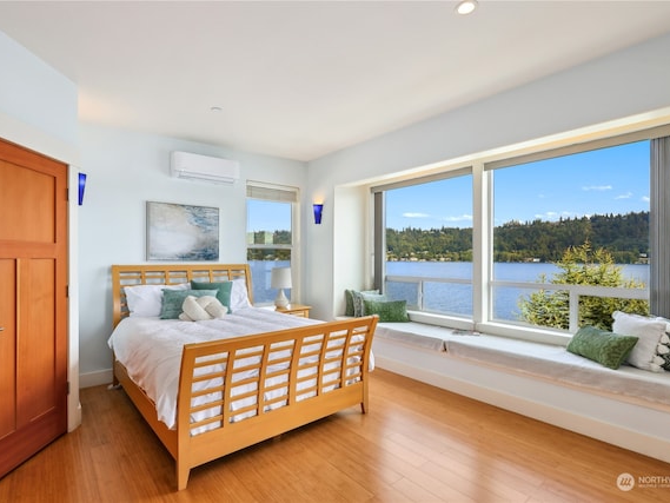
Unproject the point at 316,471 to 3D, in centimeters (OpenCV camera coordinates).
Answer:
(-12, 137, 220)

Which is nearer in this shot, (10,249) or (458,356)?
(10,249)

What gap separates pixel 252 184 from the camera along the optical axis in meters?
4.99

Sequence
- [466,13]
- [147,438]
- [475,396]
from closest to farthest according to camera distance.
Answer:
[466,13], [147,438], [475,396]

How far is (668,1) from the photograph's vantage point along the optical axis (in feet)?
6.77

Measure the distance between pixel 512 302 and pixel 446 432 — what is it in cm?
169

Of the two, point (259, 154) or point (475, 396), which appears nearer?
point (475, 396)

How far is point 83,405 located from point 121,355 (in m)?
0.65

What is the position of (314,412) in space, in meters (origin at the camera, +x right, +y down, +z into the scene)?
(-0.15, 1.21, 2.66)

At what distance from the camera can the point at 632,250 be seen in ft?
9.85

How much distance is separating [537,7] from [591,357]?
2.48m

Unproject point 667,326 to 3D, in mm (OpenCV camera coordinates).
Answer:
(2327, 529, 2537)

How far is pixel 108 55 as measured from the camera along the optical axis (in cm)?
247

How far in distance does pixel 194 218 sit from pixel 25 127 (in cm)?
221

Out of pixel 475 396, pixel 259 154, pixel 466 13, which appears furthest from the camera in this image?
pixel 259 154

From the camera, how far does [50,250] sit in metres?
2.51

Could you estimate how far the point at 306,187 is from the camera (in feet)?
18.2

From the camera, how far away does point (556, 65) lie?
275 cm

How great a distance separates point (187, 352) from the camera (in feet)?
6.26

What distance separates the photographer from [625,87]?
255 centimetres

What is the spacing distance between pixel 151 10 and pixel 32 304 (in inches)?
80.4

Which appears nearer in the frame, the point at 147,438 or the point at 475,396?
the point at 147,438

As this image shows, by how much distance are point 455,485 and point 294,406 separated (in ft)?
3.65
